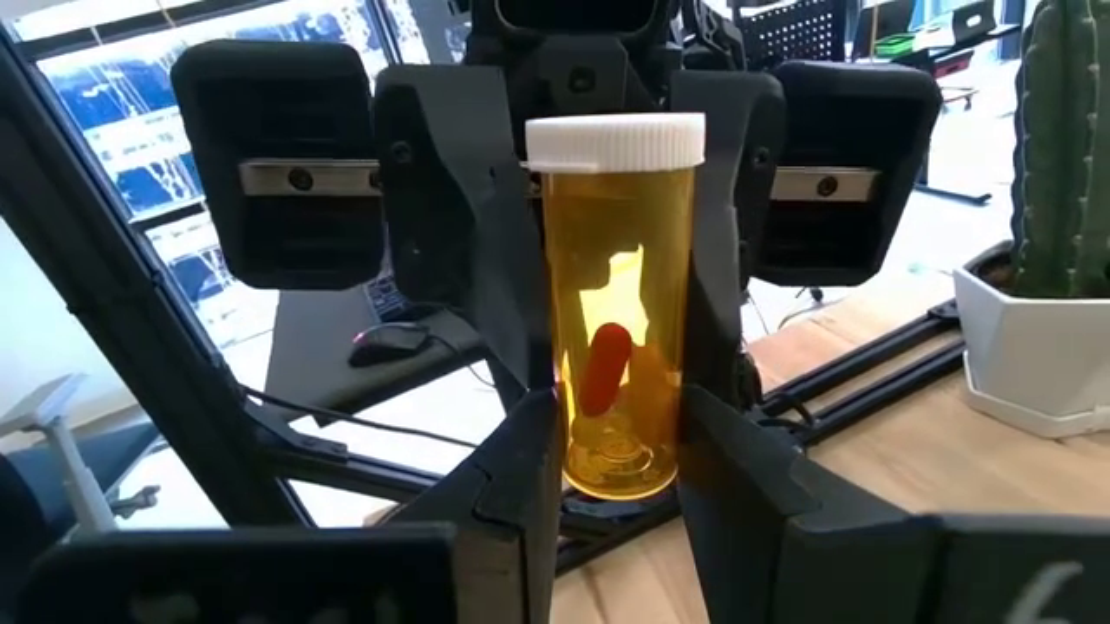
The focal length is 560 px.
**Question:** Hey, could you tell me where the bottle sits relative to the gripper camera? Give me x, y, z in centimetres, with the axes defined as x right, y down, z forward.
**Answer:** (0.7, -2.1, 7.9)

